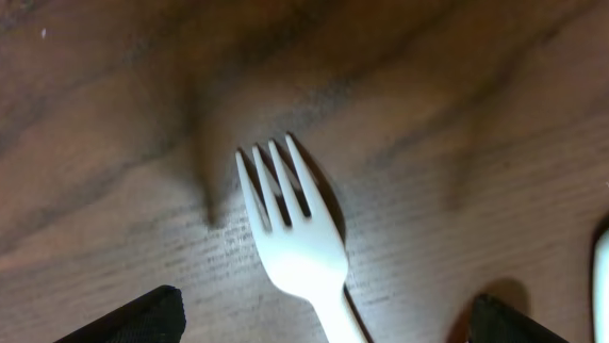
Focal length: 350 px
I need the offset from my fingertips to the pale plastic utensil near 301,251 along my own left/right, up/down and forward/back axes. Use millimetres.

6 left; 11 up; 15 forward

